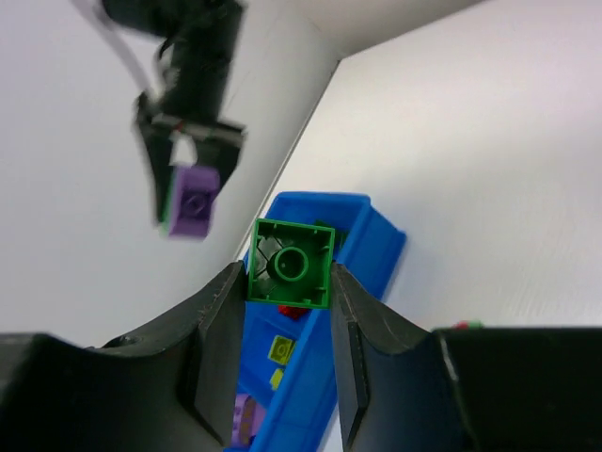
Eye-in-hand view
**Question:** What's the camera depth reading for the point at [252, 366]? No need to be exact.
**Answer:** 53 cm

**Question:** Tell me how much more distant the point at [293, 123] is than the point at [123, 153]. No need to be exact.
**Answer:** 20 cm

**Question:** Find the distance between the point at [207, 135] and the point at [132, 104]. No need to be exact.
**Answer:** 43 cm

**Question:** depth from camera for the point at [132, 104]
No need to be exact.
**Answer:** 66 cm

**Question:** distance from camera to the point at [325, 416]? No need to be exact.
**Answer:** 40 cm

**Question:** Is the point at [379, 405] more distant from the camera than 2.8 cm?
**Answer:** Yes

